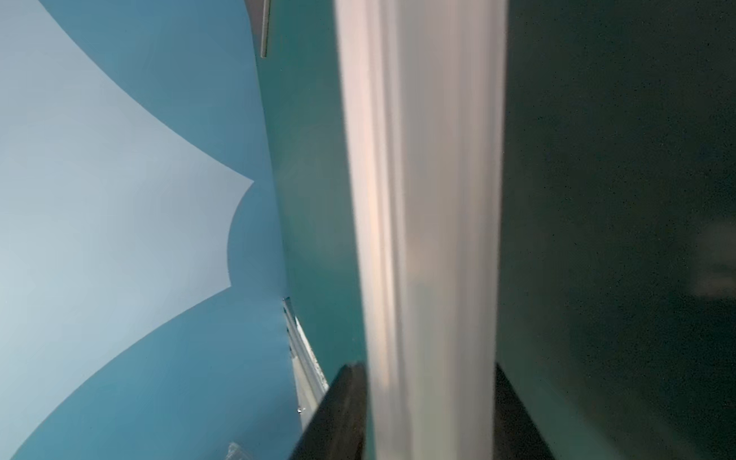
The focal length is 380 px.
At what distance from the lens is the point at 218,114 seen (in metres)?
0.416

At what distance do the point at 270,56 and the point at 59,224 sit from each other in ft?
0.868

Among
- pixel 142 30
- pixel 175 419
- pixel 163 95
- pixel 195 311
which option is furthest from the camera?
pixel 175 419

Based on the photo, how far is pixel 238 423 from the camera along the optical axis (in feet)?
1.899

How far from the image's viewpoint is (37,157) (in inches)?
15.01

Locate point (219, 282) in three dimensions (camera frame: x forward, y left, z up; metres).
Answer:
(0.492, 0.176, -0.054)

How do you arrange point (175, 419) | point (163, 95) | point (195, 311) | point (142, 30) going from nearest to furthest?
point (142, 30), point (163, 95), point (195, 311), point (175, 419)

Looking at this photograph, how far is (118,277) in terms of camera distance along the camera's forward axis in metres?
0.448

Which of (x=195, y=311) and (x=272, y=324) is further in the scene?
(x=272, y=324)

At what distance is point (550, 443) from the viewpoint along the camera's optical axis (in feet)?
0.369

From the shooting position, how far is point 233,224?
0.470 meters

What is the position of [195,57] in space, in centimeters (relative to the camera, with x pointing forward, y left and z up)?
(38.8, 17.4, 16.6)

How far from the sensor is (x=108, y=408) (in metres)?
0.499

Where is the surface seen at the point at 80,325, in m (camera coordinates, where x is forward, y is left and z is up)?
(0.453, 0.300, -0.089)

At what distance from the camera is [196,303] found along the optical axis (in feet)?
1.613

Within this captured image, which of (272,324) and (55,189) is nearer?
(55,189)

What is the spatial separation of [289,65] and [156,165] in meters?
0.215

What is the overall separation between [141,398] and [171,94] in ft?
1.109

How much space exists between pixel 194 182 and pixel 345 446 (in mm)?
408

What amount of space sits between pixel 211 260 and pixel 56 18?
0.860 feet

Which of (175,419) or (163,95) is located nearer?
(163,95)

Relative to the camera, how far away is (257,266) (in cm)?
50.1

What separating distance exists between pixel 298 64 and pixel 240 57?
0.171 m
